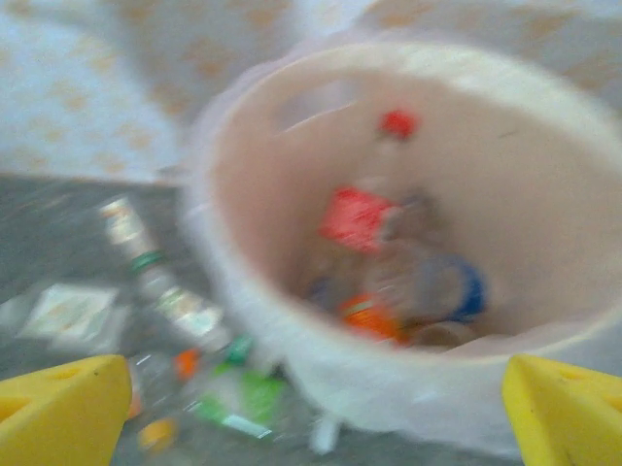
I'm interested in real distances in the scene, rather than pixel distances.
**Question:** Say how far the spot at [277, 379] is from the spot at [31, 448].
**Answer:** 35.0cm

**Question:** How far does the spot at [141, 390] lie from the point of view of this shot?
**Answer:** 43.3cm

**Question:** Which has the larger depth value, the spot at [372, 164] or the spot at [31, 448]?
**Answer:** The spot at [372, 164]

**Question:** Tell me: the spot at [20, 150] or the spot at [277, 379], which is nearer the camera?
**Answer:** The spot at [277, 379]

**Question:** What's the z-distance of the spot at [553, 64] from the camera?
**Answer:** 40.1cm

